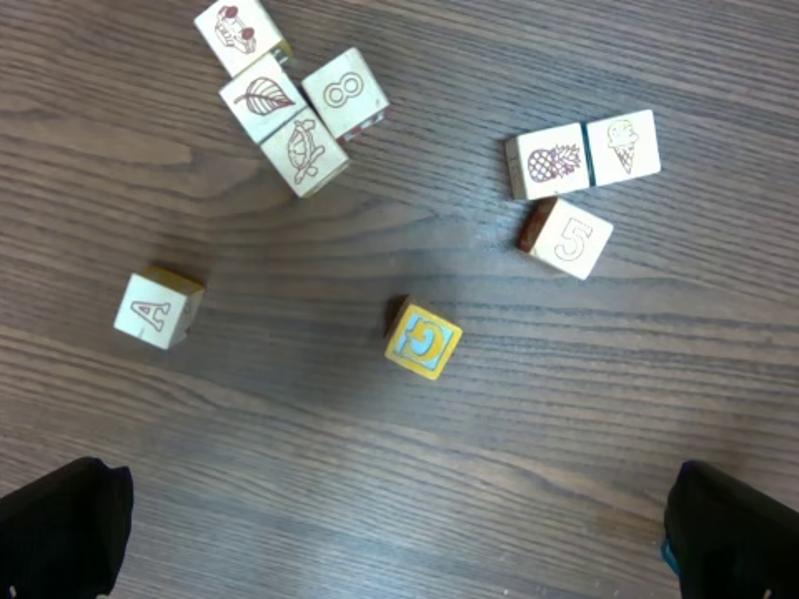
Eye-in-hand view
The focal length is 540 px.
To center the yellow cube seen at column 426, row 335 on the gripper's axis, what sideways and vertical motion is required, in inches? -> 0.9 to the right, 2.3 down
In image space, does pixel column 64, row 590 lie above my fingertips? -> no
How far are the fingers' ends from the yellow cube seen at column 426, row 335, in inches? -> 6.8
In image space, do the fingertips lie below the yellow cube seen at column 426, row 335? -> yes
